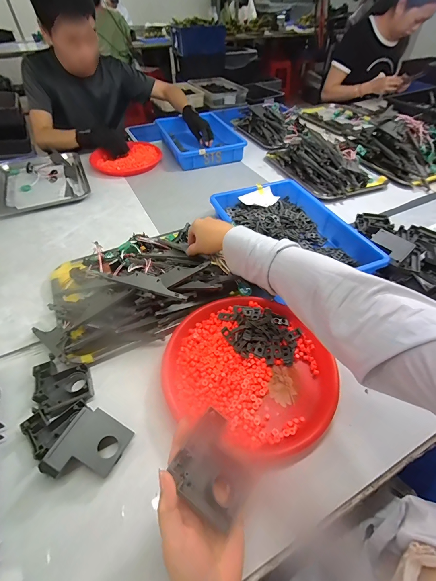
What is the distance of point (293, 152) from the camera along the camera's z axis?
0.884 m

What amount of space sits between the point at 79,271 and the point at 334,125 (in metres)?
1.190

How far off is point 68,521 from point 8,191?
3.023 ft

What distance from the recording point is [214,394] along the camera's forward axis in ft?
1.277

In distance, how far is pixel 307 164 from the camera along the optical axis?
2.738 feet

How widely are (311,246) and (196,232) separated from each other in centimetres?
30.4

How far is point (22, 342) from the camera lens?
18.44 inches

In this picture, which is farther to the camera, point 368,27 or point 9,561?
point 368,27

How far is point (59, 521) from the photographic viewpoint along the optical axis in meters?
0.313

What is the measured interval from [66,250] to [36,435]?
0.417m

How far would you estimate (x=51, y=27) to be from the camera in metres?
0.862

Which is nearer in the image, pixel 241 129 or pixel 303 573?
pixel 303 573

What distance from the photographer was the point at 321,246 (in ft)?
2.093

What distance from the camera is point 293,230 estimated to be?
2.164 feet

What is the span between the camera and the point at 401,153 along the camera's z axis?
2.767ft

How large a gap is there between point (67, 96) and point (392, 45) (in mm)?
1596

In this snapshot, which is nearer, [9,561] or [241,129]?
[9,561]

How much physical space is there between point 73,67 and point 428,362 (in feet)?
4.420

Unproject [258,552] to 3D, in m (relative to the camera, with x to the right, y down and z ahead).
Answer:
(0.042, 0.276, 0.285)

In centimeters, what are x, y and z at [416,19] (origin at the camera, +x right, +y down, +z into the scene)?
(89.0, -122.1, 121.7)

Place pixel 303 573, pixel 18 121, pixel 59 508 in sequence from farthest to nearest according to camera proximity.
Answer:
1. pixel 18 121
2. pixel 303 573
3. pixel 59 508

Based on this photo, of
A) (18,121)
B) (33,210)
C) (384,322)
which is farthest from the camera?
(18,121)

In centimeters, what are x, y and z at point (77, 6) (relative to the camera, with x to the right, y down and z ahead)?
(-43.1, -87.5, 83.2)
